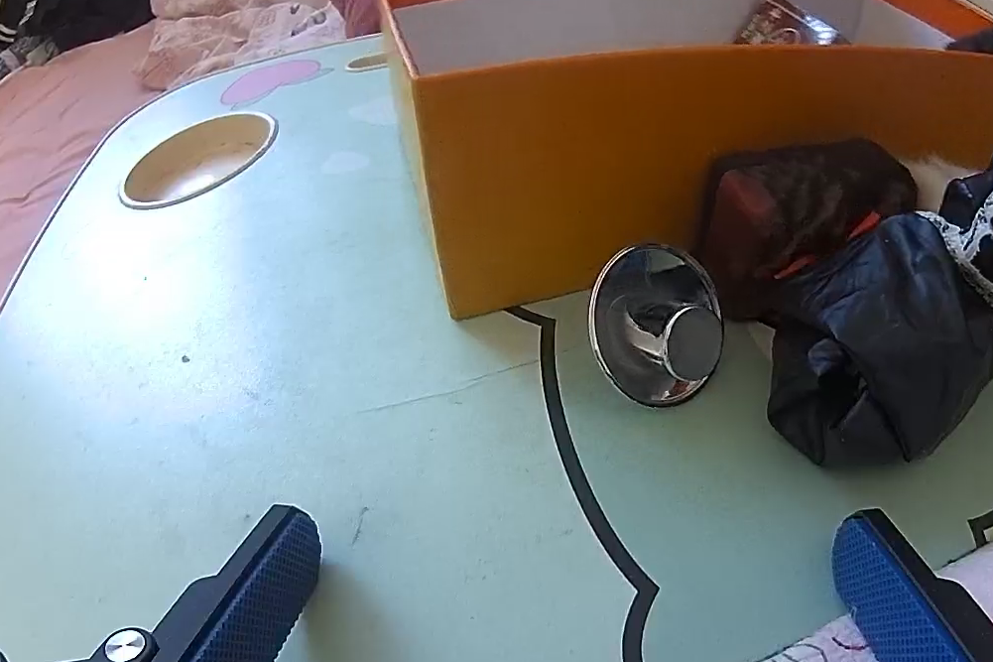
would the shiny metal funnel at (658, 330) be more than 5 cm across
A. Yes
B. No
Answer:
B. No
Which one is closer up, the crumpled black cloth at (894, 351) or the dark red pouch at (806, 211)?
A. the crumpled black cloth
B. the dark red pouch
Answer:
A. the crumpled black cloth
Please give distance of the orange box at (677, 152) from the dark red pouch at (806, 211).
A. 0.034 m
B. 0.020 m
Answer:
A. 0.034 m
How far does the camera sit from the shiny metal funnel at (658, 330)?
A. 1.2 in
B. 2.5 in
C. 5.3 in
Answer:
C. 5.3 in
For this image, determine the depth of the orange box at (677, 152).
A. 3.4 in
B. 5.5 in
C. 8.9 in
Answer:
B. 5.5 in
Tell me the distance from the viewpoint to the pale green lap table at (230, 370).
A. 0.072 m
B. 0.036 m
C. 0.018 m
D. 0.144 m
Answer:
D. 0.144 m
